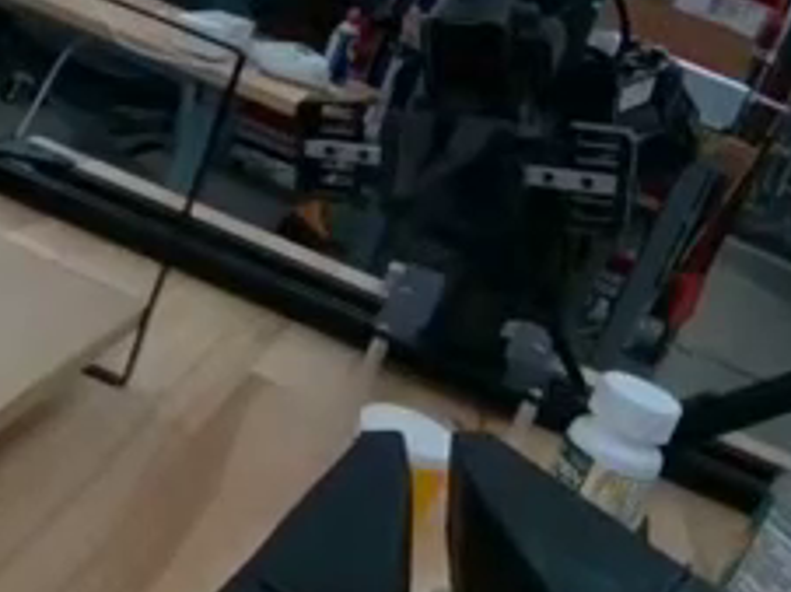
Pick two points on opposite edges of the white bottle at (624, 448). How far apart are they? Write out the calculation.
Physical size ≈ 4.7 cm
Edge pixels: (572, 428), (660, 463)
Size in pixels = sqrt((660 - 572)^2 + (463 - 428)^2) = 95 px
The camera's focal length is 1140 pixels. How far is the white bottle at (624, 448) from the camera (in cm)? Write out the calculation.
Distance from the camera = focal length * physical size / size in pixels = 1140 * 4.7 / 95 = 56.4 cm
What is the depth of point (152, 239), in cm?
80.1
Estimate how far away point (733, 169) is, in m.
2.420
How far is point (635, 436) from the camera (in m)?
0.567
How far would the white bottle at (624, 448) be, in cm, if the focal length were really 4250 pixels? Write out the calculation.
Distance from the camera = focal length * physical size / size in pixels = 4250 * 4.7 / 95 = 210.3 cm
